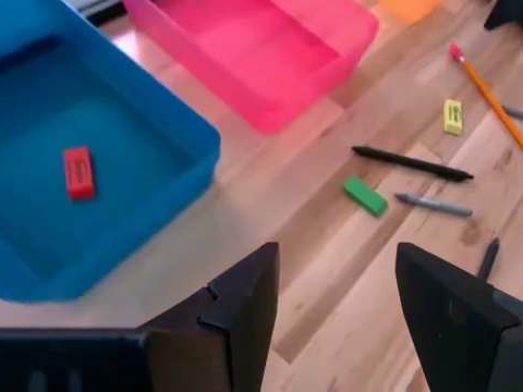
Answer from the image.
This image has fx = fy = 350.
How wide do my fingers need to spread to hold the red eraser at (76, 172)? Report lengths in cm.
2.4 cm

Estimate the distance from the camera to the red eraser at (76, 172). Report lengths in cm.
31.8 cm

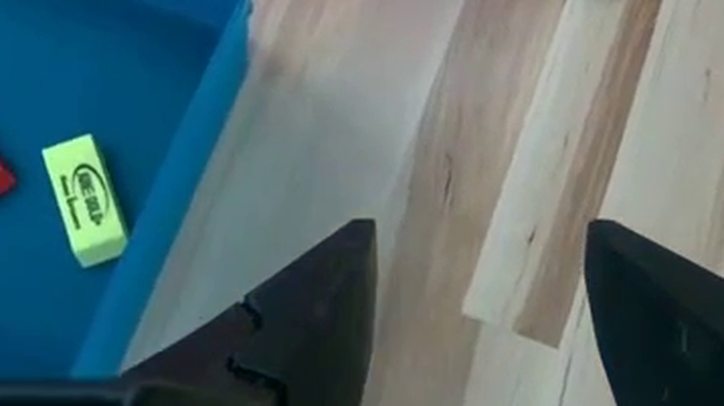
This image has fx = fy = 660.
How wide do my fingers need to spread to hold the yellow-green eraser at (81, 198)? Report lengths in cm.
2.2 cm

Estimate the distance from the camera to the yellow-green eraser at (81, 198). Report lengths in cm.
25.5 cm

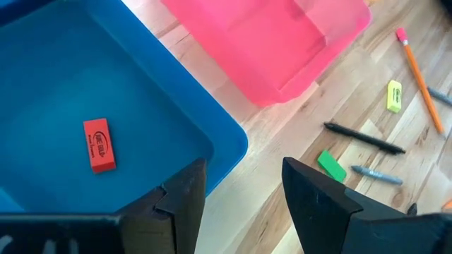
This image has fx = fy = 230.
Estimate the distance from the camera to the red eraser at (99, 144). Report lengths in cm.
21.8 cm

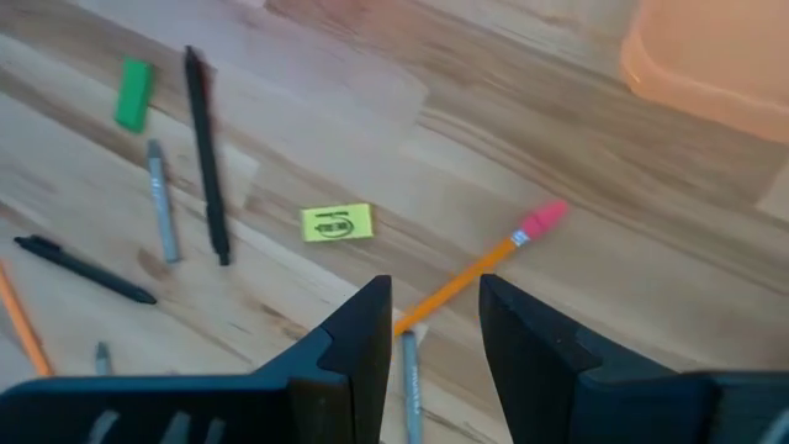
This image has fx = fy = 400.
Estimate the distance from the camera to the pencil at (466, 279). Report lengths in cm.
23.0 cm

